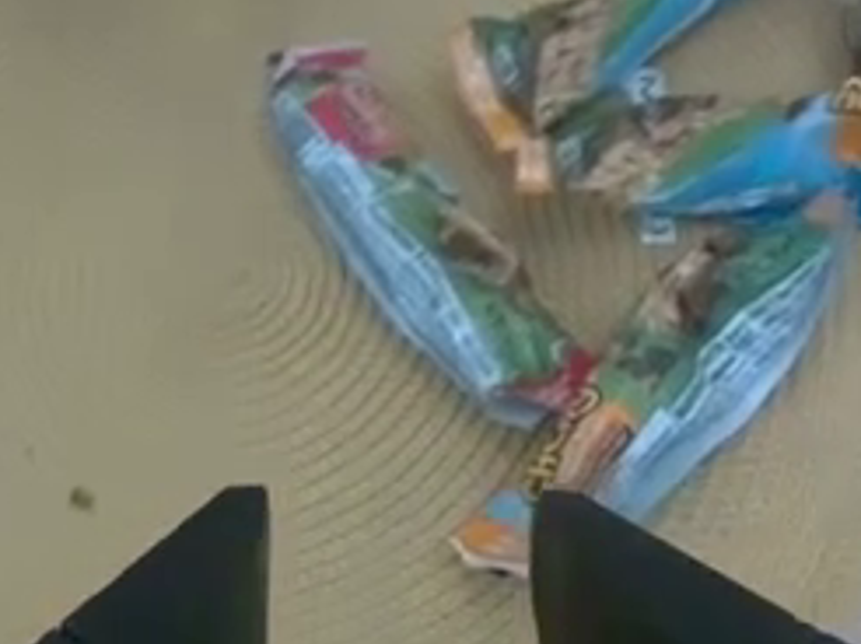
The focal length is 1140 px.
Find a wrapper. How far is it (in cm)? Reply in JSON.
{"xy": [442, 278], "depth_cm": 30.4}
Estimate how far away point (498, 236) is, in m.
0.328
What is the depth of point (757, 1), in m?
0.338
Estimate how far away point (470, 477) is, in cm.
30.5
